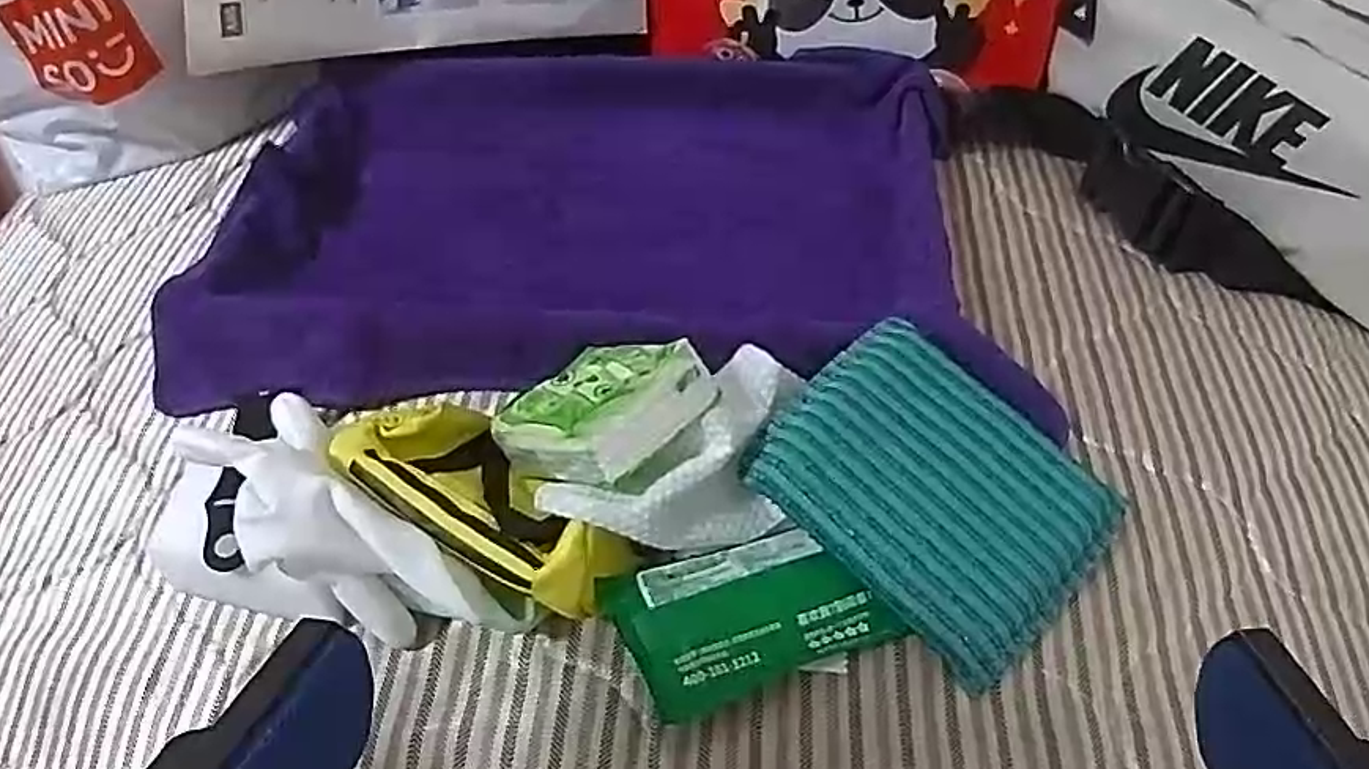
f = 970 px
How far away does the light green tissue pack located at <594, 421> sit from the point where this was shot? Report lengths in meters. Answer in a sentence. Relative to the camera, the light green tissue pack located at <594, 421> sits at a depth of 0.299 meters.
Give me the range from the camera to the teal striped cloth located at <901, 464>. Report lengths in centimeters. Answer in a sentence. The teal striped cloth located at <901, 464> is at a depth of 33.3 centimeters.
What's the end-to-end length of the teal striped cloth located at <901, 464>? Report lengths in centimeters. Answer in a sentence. The object referred to as the teal striped cloth located at <901, 464> is roughly 12.0 centimeters long.
